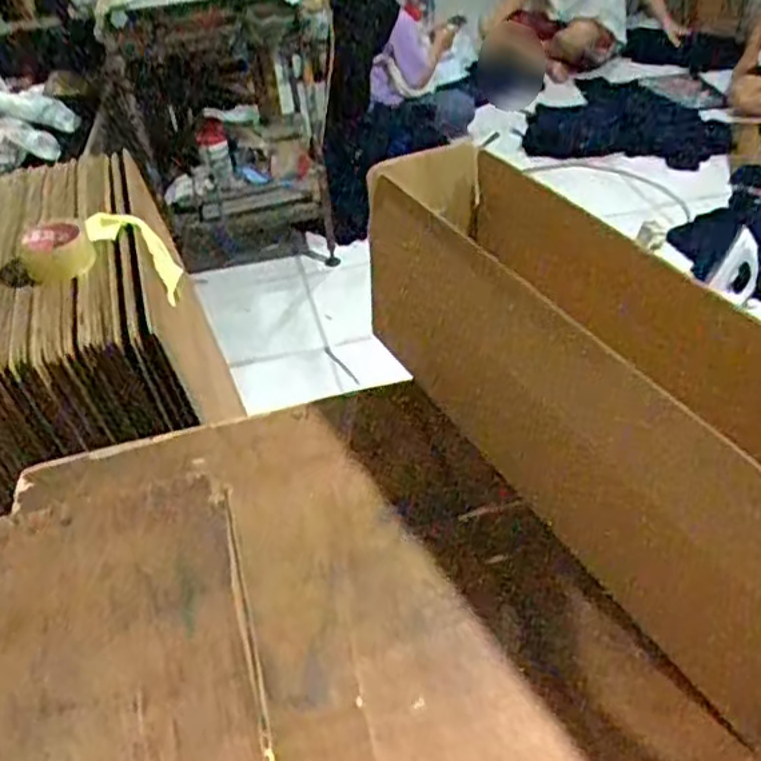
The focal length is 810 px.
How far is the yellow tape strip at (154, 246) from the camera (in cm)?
125.7
